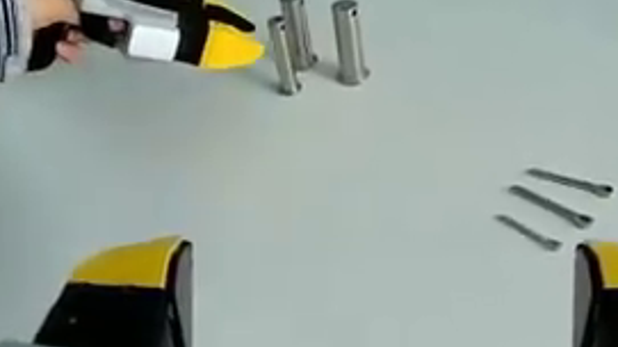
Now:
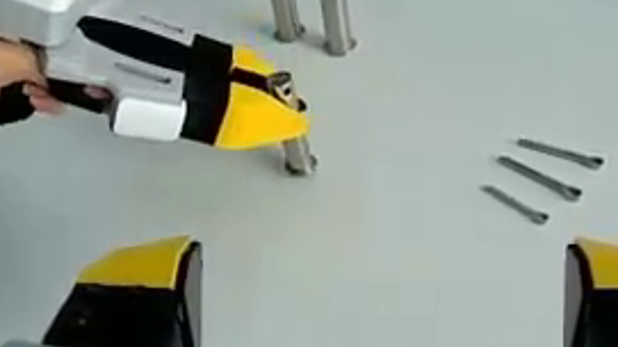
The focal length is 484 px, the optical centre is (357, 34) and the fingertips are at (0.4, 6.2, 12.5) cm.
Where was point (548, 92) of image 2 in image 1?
[557, 121]
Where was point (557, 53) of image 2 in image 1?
[565, 82]
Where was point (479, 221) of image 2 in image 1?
[491, 248]
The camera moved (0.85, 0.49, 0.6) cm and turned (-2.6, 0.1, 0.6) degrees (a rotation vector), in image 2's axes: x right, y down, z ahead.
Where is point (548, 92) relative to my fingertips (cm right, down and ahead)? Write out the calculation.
In image 1: (557, 121)
Lens distortion: too large to triangulate
Estimated depth ≈ 30.7 cm
Right of the camera ≈ 12.8 cm
Down from the camera ≈ 3.9 cm
From the fingertips = (right, down, depth) − fingertips = (12.8, 3.9, 30.7) − (0.4, 6.2, 12.5) = (12.4, -2.3, 18.2) cm
Between the fingers? no
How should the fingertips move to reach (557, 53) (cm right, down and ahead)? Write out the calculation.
In image 1: (565, 82)
Lens distortion: too large to triangulate
Estimated depth ≈ 34.2 cm
Right of the camera ≈ 15.0 cm
Down from the camera ≈ 1.5 cm
From the fingertips = (right, down, depth) − fingertips = (15.0, 1.5, 34.2) − (0.4, 6.2, 12.5) = (14.6, -4.7, 21.7) cm
Between the fingers? no
